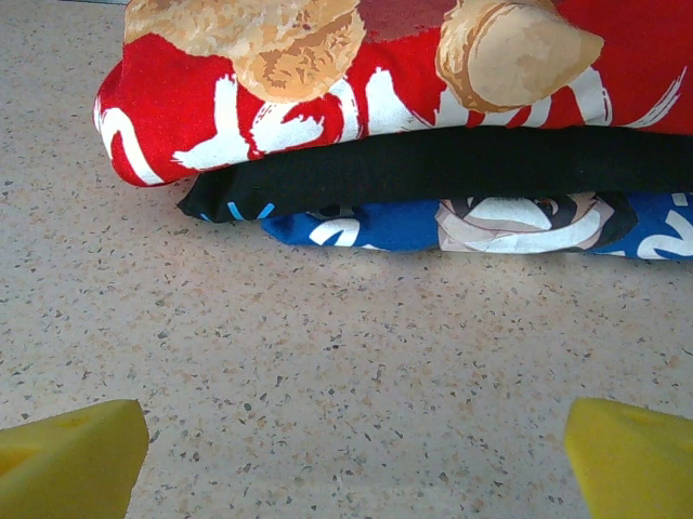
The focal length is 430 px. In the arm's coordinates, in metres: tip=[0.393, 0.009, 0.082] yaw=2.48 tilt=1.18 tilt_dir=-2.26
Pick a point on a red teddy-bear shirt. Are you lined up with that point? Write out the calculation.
Red teddy-bear shirt: pixel (326, 103)
Going straight down, the gripper lands at: (339, 496)
Error right in the picture ~ -0.010 m
Error up in the picture ~ 0.115 m
Picture right, in the arm's axes = (cos(yaw), sin(yaw)) = (cos(2.48), sin(2.48)) = (-0.789, 0.614)
Picture up, in the arm's axes = (-sin(yaw), cos(yaw)) = (-0.614, -0.789)
Move = error right * picture right + error up * picture up = -0.010 * (-0.789, 0.614) + 0.115 * (-0.614, -0.789) = (-0.063, -0.097) m
Target = tip + move = (0.393, 0.009) + (-0.063, -0.097) = (0.330, -0.088) m
Distance to move = sqrt((-0.063)**2 + (-0.097)**2) = 0.116 m
Lined up (within 0.02 m)? 0.116 >= 0.02, so no
